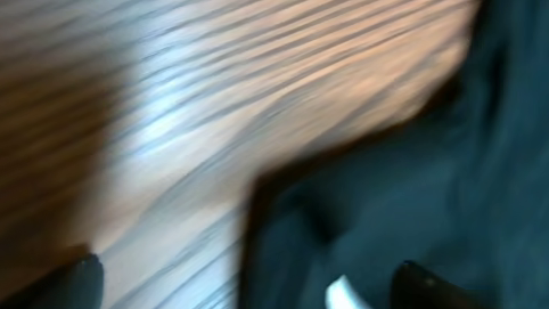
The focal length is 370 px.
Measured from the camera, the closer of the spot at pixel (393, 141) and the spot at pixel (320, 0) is the spot at pixel (320, 0).
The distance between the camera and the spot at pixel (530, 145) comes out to 7.2in.
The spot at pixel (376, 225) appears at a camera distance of 5.6in.
